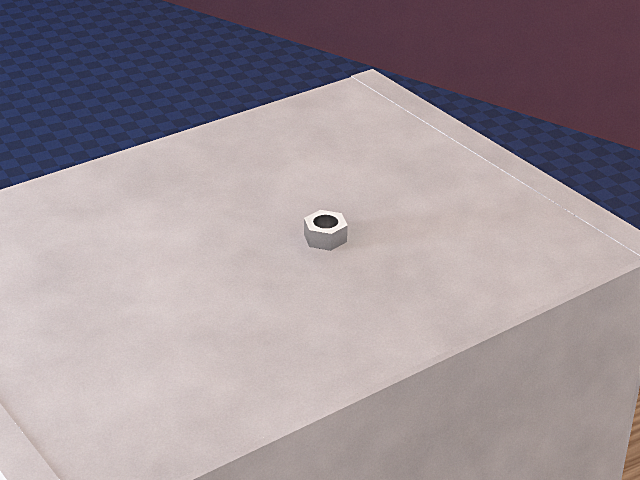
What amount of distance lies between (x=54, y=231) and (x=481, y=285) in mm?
212

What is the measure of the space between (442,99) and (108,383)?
3.008 m

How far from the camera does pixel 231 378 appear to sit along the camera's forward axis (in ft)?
1.819

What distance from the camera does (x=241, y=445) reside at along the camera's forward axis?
0.520 metres

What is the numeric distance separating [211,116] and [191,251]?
279.5 cm

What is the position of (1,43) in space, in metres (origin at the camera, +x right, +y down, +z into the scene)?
(-0.918, -0.567, 3.746)

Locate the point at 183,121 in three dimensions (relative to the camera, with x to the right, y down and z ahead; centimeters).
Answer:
(-35.5, -30.8, 337.6)

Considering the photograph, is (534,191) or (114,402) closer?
(114,402)

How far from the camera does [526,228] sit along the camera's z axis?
654 millimetres

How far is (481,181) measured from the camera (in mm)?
692

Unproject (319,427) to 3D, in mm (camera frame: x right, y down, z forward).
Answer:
(0, 77, 536)

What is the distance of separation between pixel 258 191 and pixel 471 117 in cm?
278.5

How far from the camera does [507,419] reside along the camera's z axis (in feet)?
2.037

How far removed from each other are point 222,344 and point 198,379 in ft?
0.084

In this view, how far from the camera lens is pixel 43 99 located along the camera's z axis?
3.466 m

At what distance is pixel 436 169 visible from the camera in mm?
701

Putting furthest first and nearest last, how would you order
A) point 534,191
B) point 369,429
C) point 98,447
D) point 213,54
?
point 213,54, point 534,191, point 369,429, point 98,447

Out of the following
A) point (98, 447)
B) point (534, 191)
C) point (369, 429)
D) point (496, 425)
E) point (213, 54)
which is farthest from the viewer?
point (213, 54)

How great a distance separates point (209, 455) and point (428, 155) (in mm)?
260

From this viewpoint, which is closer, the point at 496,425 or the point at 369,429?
the point at 369,429

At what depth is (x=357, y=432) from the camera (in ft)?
1.816

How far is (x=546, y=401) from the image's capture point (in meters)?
0.635

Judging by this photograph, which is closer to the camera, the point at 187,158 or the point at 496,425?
the point at 496,425
